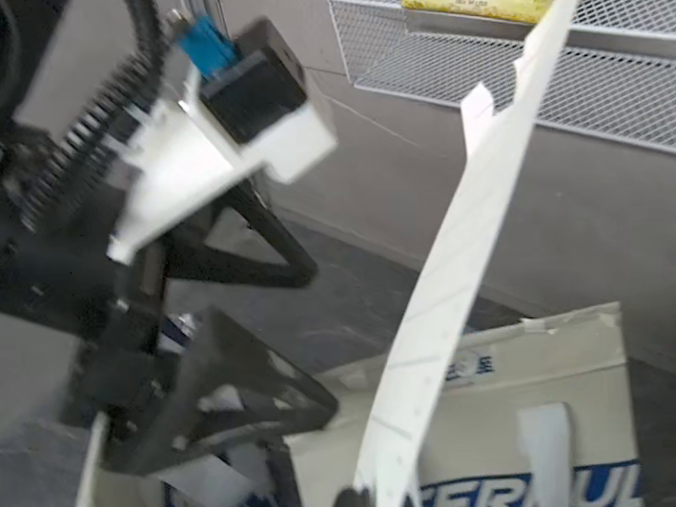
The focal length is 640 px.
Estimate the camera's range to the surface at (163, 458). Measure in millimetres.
Around 254 mm.
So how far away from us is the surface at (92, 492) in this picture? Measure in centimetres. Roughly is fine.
35 cm, roughly.
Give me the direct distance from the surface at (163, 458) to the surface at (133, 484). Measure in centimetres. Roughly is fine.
Around 14 cm, point to point.
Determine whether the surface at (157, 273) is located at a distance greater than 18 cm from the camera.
yes
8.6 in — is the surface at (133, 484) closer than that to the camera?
no
